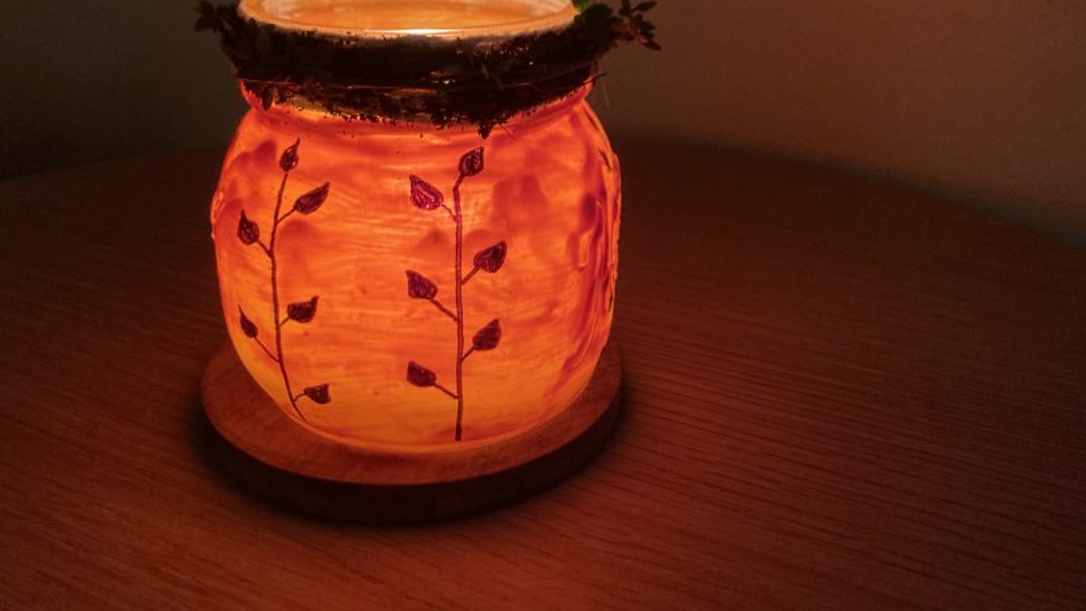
Checking: how far is the surface at (450,475) from the jar neck at (403,127) (centimeters)? -> Around 8.7 centimetres, point to point.
I want to know how far the surface at (837,399) is from the camera. I need it in centimeters. -> Around 39.2 centimetres.
Is the jar rim at (413,4) further away from the camera than the glass jar lantern at (416,209)? -> yes
Range to the surface at (450,475) (centimeters)? -> 34.8 centimetres or so.
